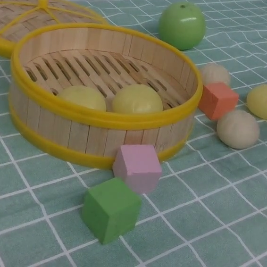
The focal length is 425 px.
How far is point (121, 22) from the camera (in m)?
0.756
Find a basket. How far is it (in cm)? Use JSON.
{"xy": [102, 118], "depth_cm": 39.1}
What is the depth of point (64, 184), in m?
0.392
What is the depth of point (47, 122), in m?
0.404
